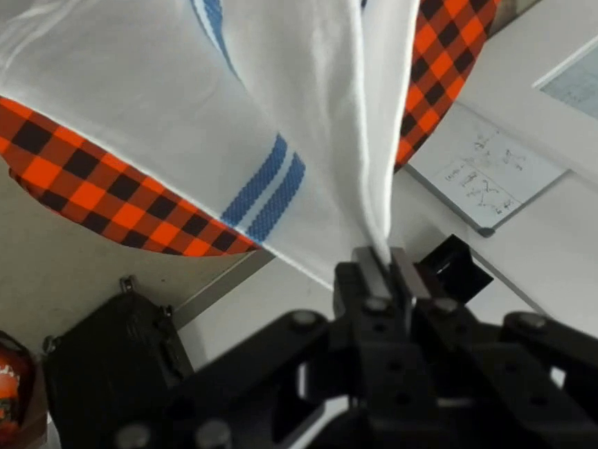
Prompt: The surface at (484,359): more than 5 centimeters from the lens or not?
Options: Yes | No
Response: Yes

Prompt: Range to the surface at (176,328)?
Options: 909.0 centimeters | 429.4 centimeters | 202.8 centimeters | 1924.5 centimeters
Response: 202.8 centimeters

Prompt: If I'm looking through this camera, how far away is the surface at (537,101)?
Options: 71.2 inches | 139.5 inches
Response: 71.2 inches

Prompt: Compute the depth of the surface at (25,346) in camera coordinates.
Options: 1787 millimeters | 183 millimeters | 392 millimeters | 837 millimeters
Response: 1787 millimeters

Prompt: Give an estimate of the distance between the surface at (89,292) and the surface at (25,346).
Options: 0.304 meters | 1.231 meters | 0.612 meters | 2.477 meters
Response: 0.304 meters

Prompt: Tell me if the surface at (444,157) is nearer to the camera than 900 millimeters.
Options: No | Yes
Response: No

